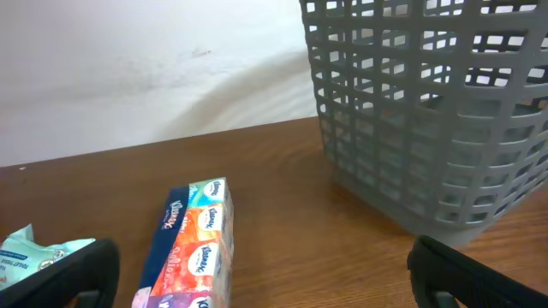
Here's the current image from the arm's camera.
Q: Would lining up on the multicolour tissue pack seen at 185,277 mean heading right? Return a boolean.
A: False
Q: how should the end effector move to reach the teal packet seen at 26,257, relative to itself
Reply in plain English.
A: The arm brings its fingertips to the teal packet seen at 26,257 by translating the gripper 9.9 in to the left, 5.6 in down and 5.2 in forward.
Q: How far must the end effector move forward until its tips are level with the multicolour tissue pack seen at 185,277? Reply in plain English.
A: The fingertips would come level with the multicolour tissue pack seen at 185,277 after a forward move of 3.6 in.
